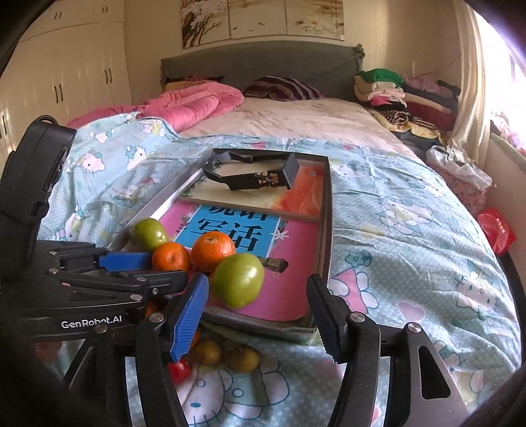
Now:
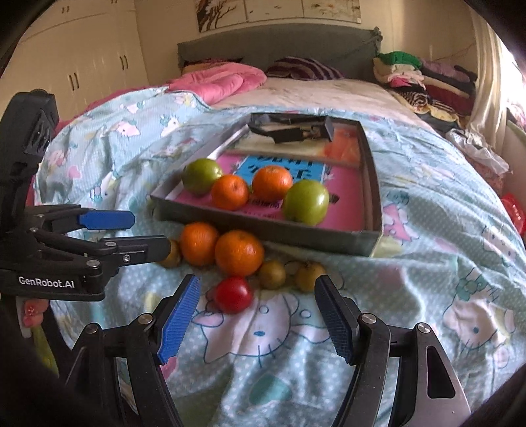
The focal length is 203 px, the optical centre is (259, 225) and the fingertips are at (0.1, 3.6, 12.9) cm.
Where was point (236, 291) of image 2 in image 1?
[174, 366]
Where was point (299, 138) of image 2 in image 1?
[255, 186]
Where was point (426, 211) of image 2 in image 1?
[391, 272]
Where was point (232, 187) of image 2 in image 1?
[170, 259]
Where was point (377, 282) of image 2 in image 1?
[311, 371]
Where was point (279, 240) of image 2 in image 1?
[213, 322]
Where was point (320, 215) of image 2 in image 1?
[250, 299]
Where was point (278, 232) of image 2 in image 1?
[209, 317]
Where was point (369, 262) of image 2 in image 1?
[303, 354]
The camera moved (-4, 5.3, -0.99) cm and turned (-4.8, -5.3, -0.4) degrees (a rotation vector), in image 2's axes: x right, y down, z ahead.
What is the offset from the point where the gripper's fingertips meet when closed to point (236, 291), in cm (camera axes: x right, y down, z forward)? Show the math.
In image 1: (174, 366)
Lens distortion: too large to triangulate
Estimated depth ≈ 14.6 cm
Right of the camera ≈ -1.7 cm
Down from the camera ≈ 5.0 cm
Offset = (right, down, depth) − fingertips = (-1.7, 5.0, 14.6) − (0.1, 3.6, 12.9) = (-1.8, 1.4, 1.7) cm
Between the fingers? maybe
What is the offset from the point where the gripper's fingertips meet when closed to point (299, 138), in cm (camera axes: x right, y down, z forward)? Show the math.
In image 1: (255, 186)
Lens distortion: too large to triangulate
Estimated depth ≈ 28.0 cm
Right of the camera ≈ 6.0 cm
Down from the camera ≈ -12.9 cm
Offset = (right, down, depth) − fingertips = (6.0, -12.9, 28.0) − (0.1, 3.6, 12.9) = (5.9, -16.5, 15.1) cm
Between the fingers? no
